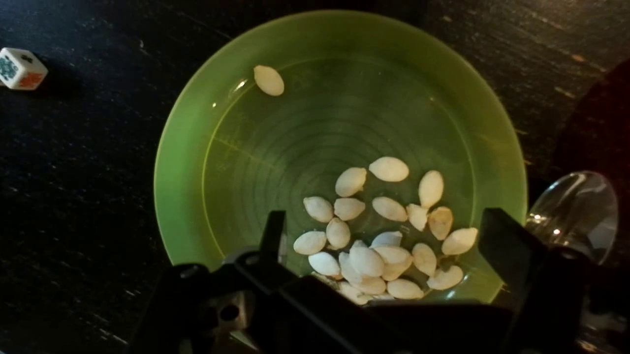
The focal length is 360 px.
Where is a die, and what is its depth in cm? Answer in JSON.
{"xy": [24, 69], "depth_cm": 20.1}
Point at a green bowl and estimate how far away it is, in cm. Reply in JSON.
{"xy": [179, 166], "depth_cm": 19.7}
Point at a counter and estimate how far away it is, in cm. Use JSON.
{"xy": [74, 196], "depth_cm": 22.8}
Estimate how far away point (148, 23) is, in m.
0.20
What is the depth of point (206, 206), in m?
0.21
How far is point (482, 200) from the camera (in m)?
0.18
